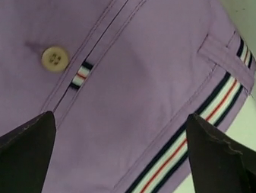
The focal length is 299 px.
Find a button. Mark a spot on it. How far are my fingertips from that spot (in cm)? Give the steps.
Where the fingertips would meet: pixel (119, 121), depth: about 14.9 cm
Button: pixel (55, 58), depth: about 17.7 cm
Ahead = object depth - fingertip depth = 17.7 - 14.9 = 2.8 cm
Right of the fingertips: about -4.0 cm
Down from the fingertips: about -3.4 cm
Total distance = sqrt(ahead^2 + right^2 + down^2) = sqrt(2.8^2 + (-4.0)^2 + (-3.4)^2) = 5.9 cm
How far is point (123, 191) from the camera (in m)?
0.23
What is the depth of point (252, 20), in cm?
20.7
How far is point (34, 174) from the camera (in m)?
0.12
